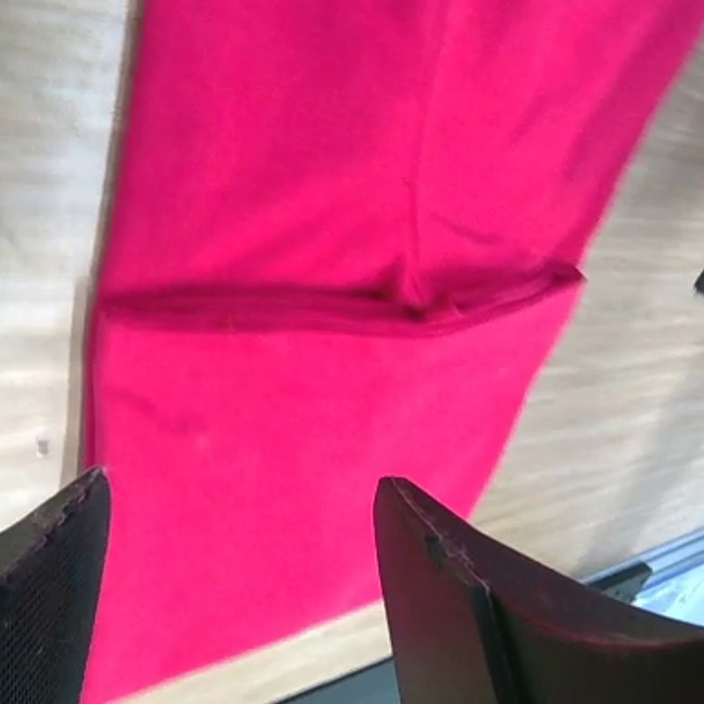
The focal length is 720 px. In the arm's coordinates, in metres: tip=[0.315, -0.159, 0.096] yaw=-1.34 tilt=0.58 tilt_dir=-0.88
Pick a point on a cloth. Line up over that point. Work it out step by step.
Cloth: at (377, 145)
Spot straight below the gripper: (112, 326)
Error right in the picture ≈ 0.084 m
Error up in the picture ≈ 0.039 m
Picture right, in the arm's axes = (cos(yaw), sin(yaw)) = (cos(-1.34), sin(-1.34)) = (0.229, -0.973)
Picture up, in the arm's axes = (-sin(yaw), cos(yaw)) = (0.973, 0.229)
Move = error right * picture right + error up * picture up = 0.084 * (0.229, -0.973) + 0.039 * (0.973, 0.229) = (0.057, -0.073) m
Target = tip + move = (0.315, -0.159) + (0.057, -0.073) = (0.372, -0.232) m
Length of the move = sqrt(0.057^2 + (-0.073)^2) = 0.093 m
Lined up already (within 0.02 m)? 0.093 >= 0.02, so no
